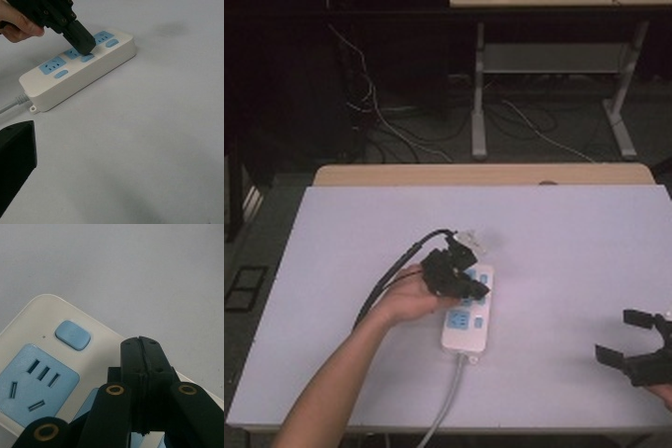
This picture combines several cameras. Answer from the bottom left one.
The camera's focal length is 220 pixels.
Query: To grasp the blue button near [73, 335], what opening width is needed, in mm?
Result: Approx. 12 millimetres
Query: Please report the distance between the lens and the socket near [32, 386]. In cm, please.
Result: Approx. 10.8 centimetres
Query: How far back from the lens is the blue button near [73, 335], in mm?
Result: Approx. 119 millimetres
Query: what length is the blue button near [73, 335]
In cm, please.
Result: Approx. 1.9 centimetres
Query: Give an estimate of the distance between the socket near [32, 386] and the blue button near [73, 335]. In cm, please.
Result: Approx. 3.4 centimetres
